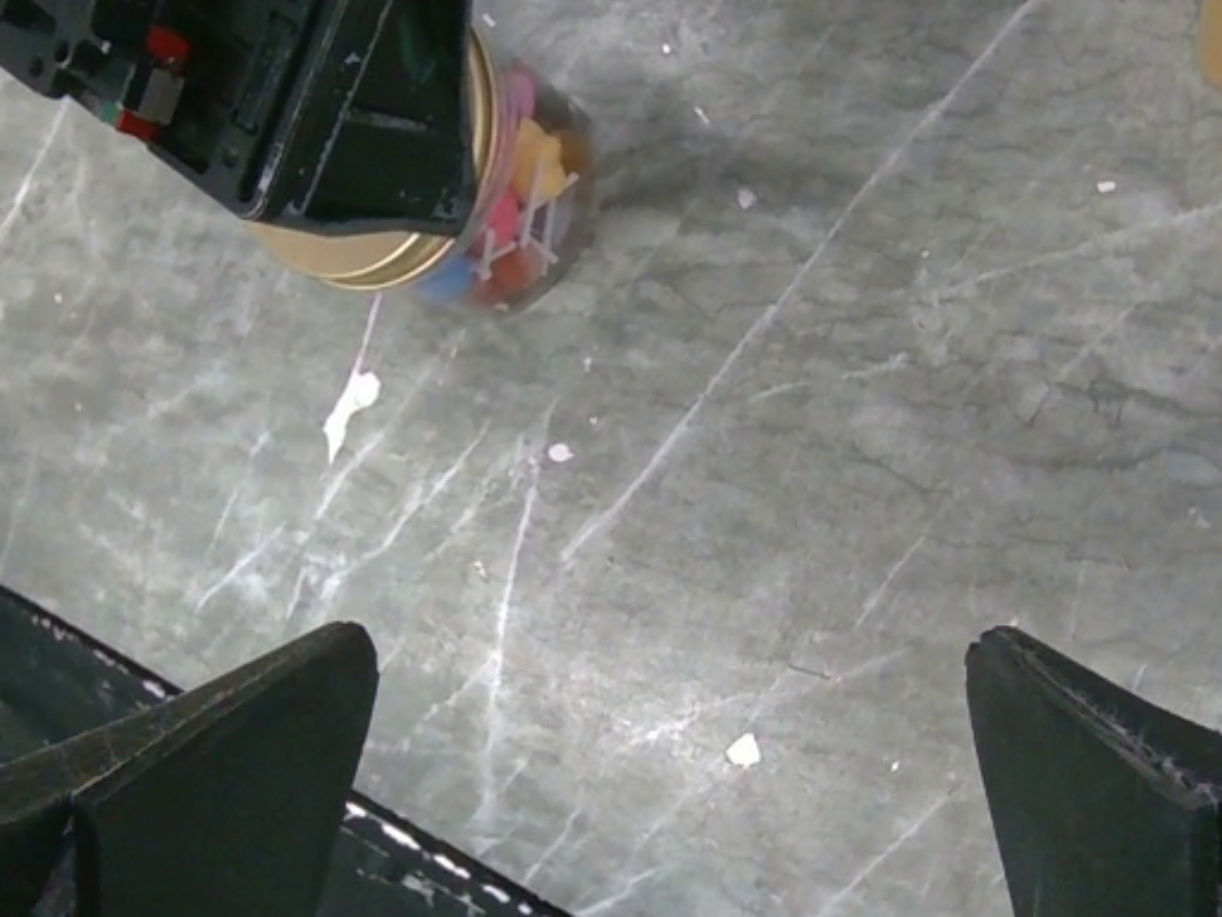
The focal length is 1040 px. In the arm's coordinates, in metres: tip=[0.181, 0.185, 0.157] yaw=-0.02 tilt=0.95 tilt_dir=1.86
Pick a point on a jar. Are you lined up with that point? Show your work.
Jar: pixel (490, 268)
Where the gripper would land, going straight down: (899, 595)
Offset right in the picture: about -0.106 m
Offset up in the picture: about 0.091 m
Picture right, in the arm's axes = (cos(yaw), sin(yaw)) = (cos(-0.02), sin(-0.02)) = (1.000, -0.020)
Picture up, in the arm's axes = (-sin(yaw), cos(yaw)) = (0.020, 1.000)
Move = offset right * picture right + offset up * picture up = -0.106 * (1.000, -0.020) + 0.091 * (0.020, 1.000) = (-0.104, 0.093) m
Target = tip + move = (0.181, 0.185) + (-0.104, 0.093) = (0.077, 0.278) m
Length of the move = sqrt((-0.104)^2 + 0.093^2) = 0.140 m
Lined up (within 0.02 m)? 0.140 >= 0.02, so no
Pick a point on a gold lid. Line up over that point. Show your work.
Gold lid: pixel (363, 268)
Where the gripper would land, going straight down: (899, 595)
Offset right in the picture: about -0.123 m
Offset up in the picture: about 0.085 m
Picture right, in the arm's axes = (cos(yaw), sin(yaw)) = (cos(-0.02), sin(-0.02)) = (1.000, -0.020)
Picture up, in the arm's axes = (-sin(yaw), cos(yaw)) = (0.020, 1.000)
Move = offset right * picture right + offset up * picture up = -0.123 * (1.000, -0.020) + 0.085 * (0.020, 1.000) = (-0.121, 0.087) m
Target = tip + move = (0.181, 0.185) + (-0.121, 0.087) = (0.060, 0.272) m
Length of the move = sqrt((-0.121)^2 + 0.087^2) = 0.149 m
Already lined up (within 0.02 m)? 0.149 >= 0.02, so no
